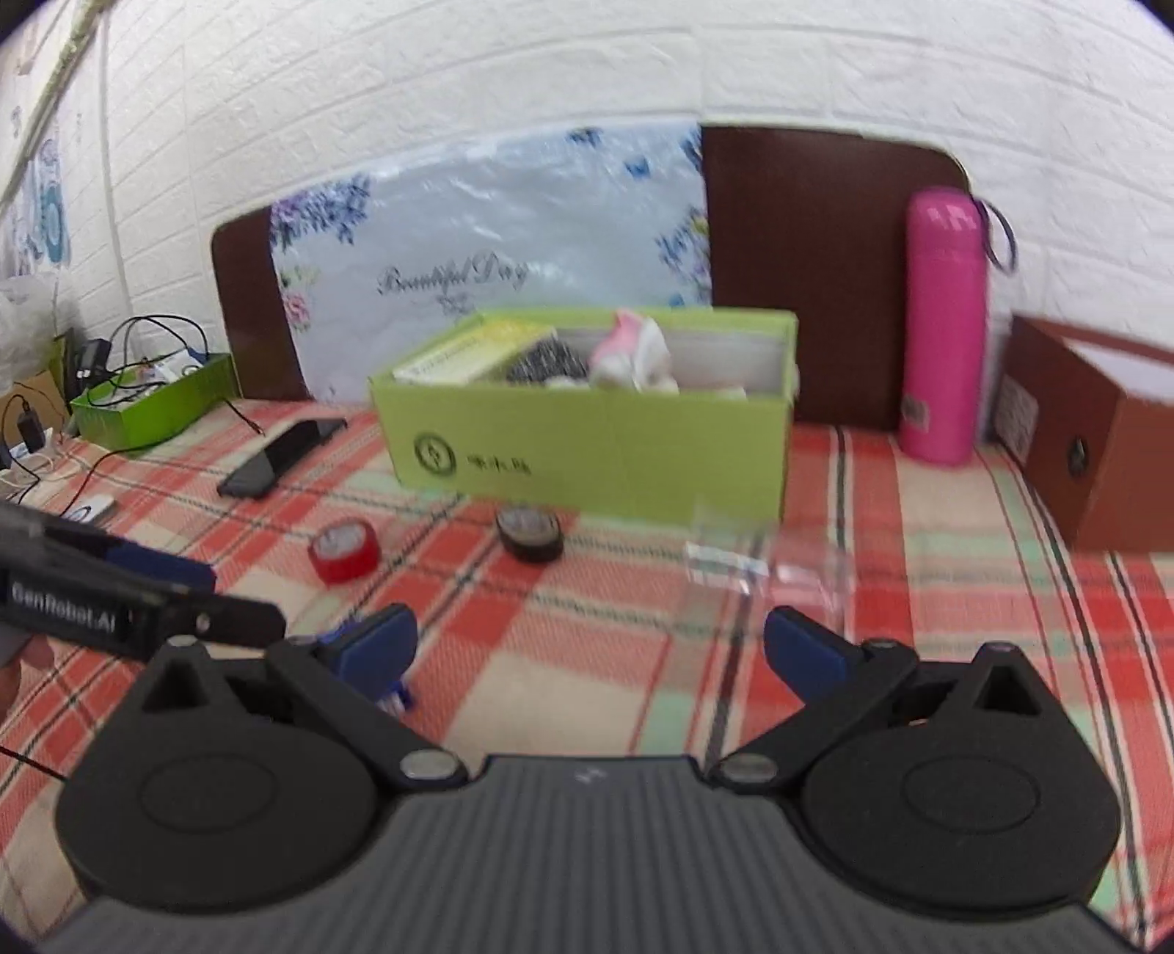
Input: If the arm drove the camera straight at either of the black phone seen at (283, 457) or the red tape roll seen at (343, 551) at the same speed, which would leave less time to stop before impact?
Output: the red tape roll
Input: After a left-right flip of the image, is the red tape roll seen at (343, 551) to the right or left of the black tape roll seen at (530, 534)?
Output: right
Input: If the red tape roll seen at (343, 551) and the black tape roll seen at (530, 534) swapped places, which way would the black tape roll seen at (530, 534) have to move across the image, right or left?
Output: left
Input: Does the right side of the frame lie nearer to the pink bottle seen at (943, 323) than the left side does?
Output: yes
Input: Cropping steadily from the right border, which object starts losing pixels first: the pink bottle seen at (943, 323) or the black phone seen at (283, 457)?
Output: the pink bottle
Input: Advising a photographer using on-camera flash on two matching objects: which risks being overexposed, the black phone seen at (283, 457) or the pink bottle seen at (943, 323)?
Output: the pink bottle
